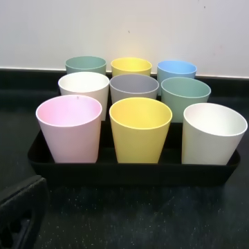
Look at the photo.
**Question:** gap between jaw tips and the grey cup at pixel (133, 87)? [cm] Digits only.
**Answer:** 29.0

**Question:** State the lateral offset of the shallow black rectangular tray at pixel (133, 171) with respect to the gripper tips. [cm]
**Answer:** 2.1 left

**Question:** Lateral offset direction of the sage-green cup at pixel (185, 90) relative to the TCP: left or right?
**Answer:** right

